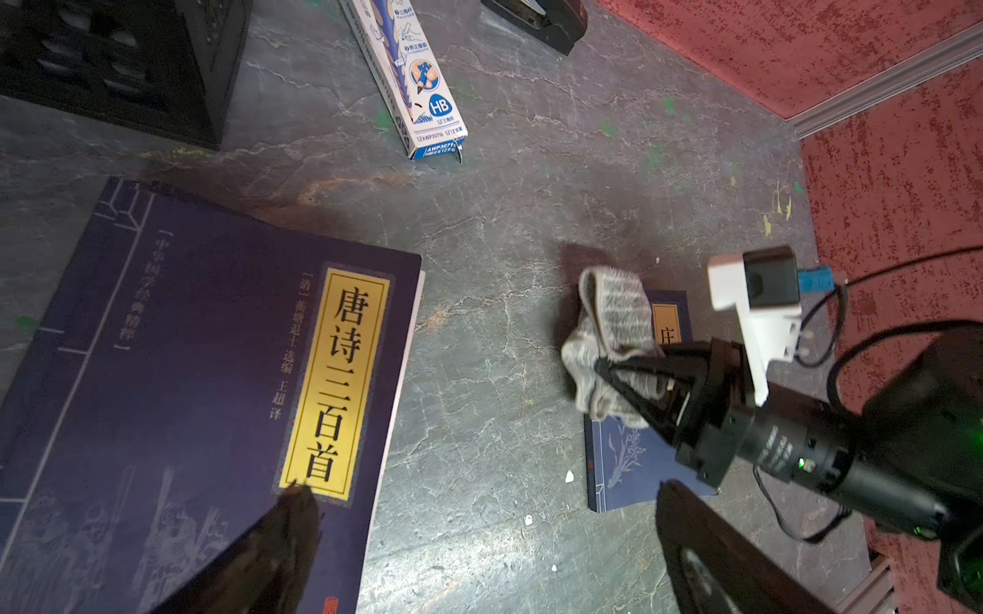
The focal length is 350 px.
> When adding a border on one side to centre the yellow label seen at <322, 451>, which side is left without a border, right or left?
right
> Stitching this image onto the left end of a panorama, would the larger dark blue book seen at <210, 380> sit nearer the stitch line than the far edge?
no
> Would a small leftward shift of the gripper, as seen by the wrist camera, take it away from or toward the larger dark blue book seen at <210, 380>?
toward
